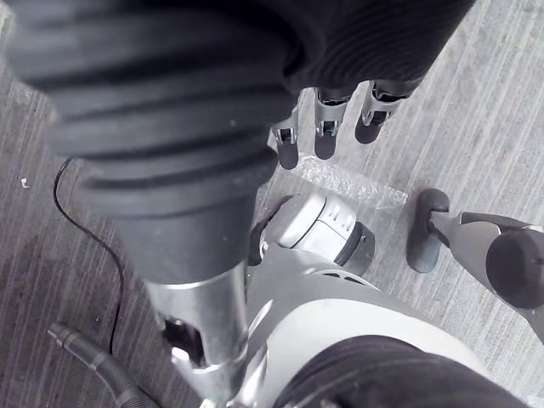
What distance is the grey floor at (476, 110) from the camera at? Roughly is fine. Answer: 606 millimeters
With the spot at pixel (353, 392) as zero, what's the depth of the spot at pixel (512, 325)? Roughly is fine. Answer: 632 millimeters
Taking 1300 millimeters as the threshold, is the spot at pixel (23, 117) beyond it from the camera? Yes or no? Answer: no
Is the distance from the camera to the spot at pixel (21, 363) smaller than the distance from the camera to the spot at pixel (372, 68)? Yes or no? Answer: no
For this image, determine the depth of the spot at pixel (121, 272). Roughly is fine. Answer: 629 millimeters
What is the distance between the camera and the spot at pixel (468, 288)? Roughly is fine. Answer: 675 millimeters
